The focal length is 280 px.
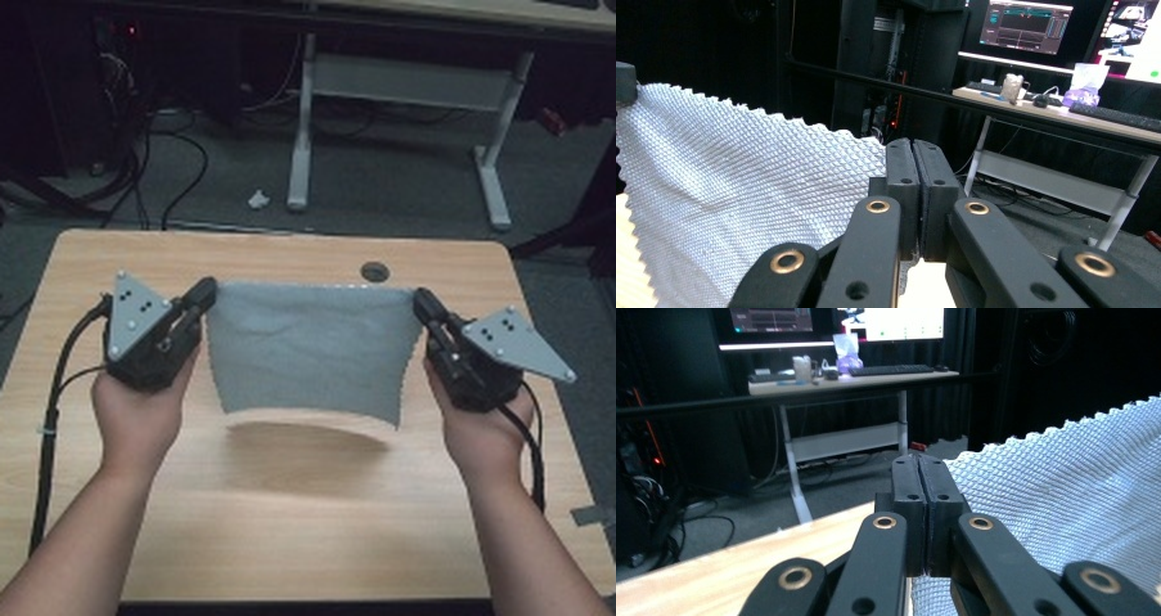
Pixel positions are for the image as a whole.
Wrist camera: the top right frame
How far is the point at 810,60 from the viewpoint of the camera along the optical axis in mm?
1478

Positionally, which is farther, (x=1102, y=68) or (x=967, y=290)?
(x=1102, y=68)

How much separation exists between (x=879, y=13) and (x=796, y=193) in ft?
6.113

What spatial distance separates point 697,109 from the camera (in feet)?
0.541

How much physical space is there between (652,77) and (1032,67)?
5.534 feet

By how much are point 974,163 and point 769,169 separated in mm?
1564

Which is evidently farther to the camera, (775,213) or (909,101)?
(909,101)

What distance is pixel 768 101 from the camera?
57.48 inches

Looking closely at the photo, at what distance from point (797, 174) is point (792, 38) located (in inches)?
57.47

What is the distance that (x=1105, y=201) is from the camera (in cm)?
138.6

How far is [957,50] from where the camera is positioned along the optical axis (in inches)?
55.96

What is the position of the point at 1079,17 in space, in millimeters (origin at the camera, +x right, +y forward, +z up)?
(859, 1244, 614)

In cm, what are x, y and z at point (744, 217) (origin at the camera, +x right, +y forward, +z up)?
(-8.4, 16.4, -3.8)

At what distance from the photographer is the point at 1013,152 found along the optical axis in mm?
1791

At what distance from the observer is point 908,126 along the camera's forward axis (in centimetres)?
203.7

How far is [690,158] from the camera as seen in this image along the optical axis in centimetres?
17.1

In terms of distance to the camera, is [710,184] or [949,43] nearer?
[710,184]
